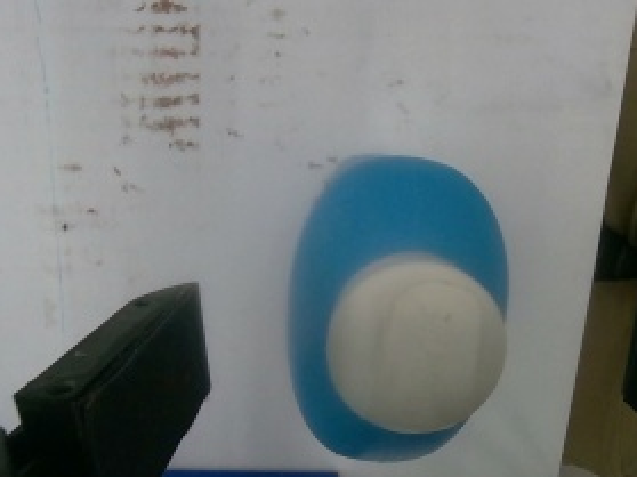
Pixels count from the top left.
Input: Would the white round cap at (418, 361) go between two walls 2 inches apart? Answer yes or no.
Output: yes
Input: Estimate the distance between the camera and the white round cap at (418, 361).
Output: It's roughly 3.2 inches from the lens.
